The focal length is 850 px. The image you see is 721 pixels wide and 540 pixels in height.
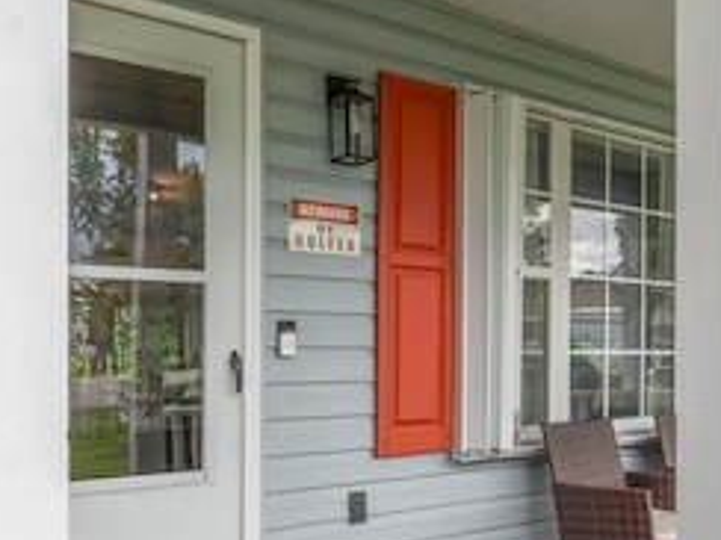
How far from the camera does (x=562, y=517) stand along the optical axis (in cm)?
327

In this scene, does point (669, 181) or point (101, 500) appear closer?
point (101, 500)

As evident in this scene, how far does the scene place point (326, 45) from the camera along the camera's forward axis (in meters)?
3.31

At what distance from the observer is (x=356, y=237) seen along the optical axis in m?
3.27

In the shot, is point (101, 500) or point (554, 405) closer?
point (101, 500)

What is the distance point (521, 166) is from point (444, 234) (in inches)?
20.7

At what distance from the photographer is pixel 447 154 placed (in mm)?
3514

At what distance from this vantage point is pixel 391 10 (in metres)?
3.47

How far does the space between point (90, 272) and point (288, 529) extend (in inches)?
43.6

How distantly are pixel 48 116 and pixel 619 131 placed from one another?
3.56 m

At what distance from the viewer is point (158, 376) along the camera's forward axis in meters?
2.90

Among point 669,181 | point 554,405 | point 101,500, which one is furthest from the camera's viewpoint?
point 669,181

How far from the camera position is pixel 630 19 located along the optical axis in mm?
3626

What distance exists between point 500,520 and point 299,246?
150cm

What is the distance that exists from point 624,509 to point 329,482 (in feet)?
3.67

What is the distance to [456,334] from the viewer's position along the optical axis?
11.4 feet

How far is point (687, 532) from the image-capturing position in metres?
1.63

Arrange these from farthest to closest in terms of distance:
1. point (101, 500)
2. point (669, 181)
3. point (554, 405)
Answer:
point (669, 181), point (554, 405), point (101, 500)

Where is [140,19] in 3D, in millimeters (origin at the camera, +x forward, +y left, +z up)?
(2943, 677, 785)

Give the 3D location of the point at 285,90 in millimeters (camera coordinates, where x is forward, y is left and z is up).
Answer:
(3196, 246, 630)

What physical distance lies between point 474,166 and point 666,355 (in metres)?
1.67

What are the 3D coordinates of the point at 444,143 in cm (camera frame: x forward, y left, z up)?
(352, -36, 50)
